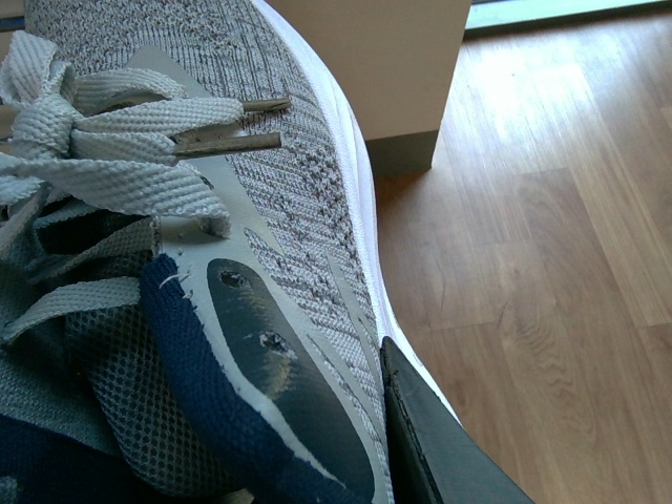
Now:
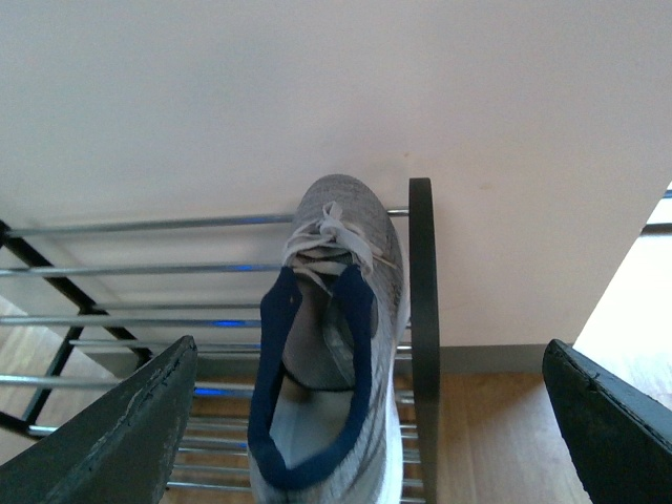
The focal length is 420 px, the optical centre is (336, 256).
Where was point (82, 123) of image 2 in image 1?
out of view
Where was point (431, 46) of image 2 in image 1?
out of view
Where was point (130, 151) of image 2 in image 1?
out of view
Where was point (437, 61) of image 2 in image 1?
out of view
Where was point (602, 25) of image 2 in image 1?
out of view
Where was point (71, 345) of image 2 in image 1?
out of view
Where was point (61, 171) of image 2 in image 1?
out of view
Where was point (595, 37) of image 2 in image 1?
out of view
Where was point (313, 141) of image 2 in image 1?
out of view
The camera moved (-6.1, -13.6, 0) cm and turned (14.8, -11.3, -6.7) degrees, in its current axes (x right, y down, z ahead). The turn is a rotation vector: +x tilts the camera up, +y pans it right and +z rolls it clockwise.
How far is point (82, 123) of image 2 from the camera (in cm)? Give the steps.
Match in image 1: out of view, so can't triangulate
Estimated depth ≈ 37.9 cm
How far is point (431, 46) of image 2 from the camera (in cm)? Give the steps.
Match in image 1: out of view, so can't triangulate
Estimated depth ≈ 31.5 cm
